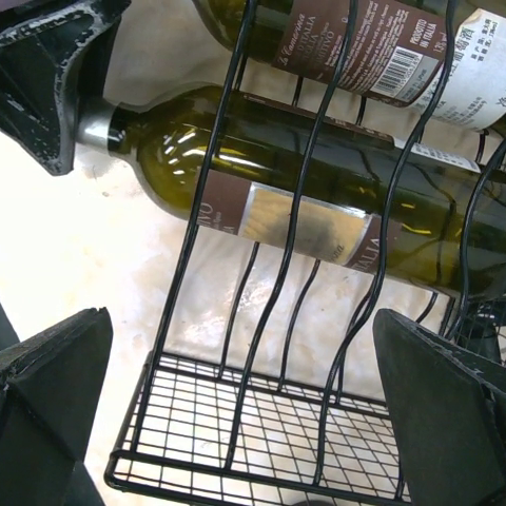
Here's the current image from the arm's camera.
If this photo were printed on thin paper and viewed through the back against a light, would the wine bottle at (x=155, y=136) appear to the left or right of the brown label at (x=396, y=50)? right
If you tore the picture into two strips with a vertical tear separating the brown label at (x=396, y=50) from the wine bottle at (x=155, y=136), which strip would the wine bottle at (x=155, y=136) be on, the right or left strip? left
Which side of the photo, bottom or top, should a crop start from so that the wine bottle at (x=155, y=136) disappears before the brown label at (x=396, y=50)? bottom
